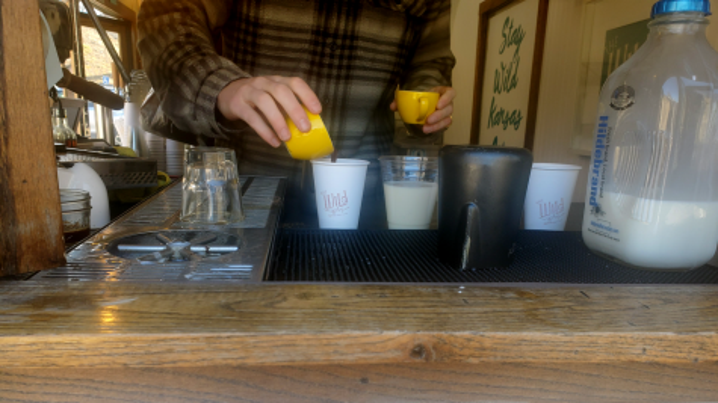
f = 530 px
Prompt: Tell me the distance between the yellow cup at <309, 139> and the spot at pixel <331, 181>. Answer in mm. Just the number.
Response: 94

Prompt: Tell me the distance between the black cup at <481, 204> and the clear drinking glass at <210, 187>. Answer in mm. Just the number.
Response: 349

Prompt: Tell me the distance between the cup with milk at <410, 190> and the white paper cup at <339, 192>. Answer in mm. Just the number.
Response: 98

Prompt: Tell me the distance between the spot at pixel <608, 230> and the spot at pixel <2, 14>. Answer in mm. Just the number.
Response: 613

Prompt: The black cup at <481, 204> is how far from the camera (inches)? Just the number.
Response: 20.4

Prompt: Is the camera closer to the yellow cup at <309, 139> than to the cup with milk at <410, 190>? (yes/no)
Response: Yes

